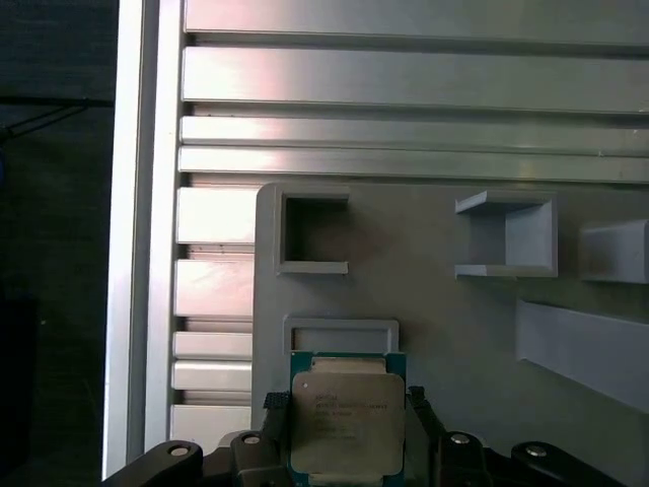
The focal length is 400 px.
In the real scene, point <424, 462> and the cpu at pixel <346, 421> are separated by 4 cm, point to point.
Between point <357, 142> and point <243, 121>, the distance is 6 cm.
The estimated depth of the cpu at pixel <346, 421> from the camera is 15 cm.
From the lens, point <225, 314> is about 22 cm away.
